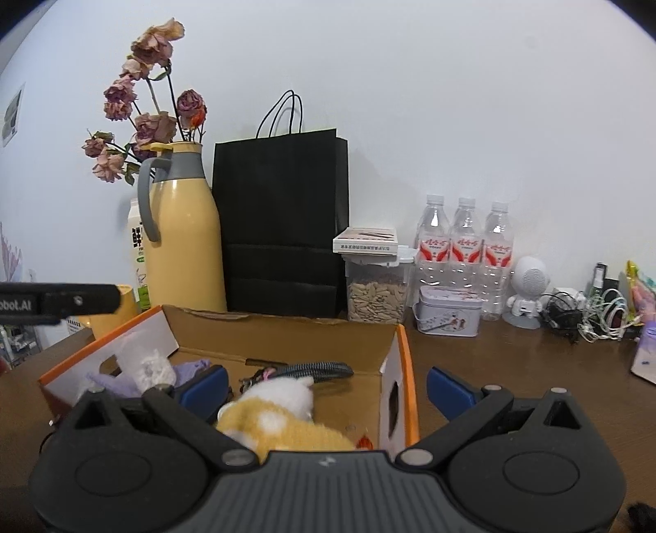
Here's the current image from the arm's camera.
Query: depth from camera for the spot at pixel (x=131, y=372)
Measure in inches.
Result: About 9.5 inches
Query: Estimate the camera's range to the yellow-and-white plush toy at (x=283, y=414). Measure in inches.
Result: About 7.8 inches
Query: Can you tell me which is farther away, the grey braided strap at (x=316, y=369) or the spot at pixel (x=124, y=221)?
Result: The spot at pixel (x=124, y=221)
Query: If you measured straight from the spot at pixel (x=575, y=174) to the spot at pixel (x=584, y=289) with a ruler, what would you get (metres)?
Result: About 0.252 metres
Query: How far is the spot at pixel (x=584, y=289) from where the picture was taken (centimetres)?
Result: About 50.2 centimetres
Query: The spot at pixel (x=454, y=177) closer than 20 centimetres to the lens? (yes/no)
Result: No
